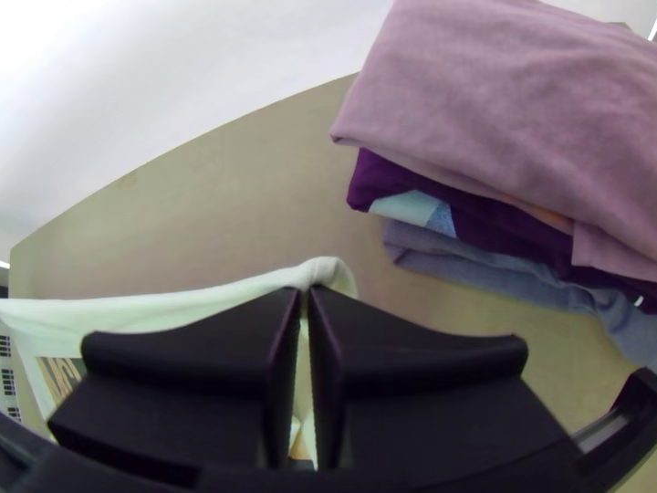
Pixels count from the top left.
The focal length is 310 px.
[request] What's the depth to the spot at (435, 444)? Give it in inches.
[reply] 1.3in from the camera.
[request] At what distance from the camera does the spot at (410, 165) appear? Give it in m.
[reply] Somewhere near 0.145m.
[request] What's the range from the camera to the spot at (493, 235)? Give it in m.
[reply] Roughly 0.152m.
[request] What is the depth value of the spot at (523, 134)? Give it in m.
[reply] Around 0.106m.
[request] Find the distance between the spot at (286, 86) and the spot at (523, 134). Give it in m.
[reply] Looks like 0.223m.
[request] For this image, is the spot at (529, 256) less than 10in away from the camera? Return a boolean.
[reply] true
